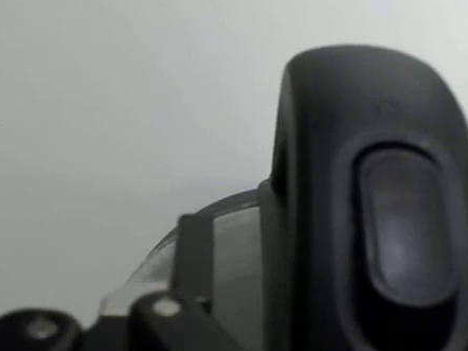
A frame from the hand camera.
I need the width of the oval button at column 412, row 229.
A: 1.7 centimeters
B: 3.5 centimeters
A
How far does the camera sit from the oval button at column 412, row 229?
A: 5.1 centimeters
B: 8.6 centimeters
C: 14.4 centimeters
C
